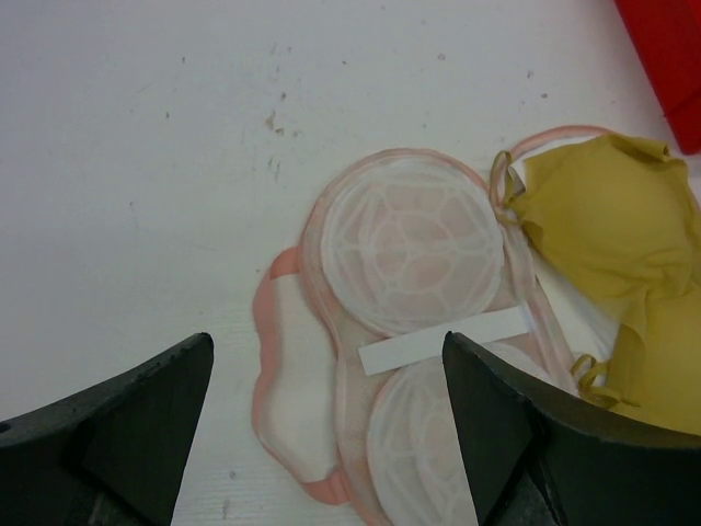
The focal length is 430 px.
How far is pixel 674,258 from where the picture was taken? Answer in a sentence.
Pixel 674,258 lies at roughly 13.2in from the camera.
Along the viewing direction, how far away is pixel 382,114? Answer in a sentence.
The distance between the lens and pixel 382,114 is 15.8in.
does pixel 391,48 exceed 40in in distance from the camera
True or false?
false
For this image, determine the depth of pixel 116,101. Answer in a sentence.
The distance from the camera to pixel 116,101 comes out to 15.2in.
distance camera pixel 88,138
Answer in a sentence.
Pixel 88,138 appears at a camera distance of 14.7in.
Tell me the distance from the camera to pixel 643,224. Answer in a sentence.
The z-distance from the camera to pixel 643,224 is 13.2in.
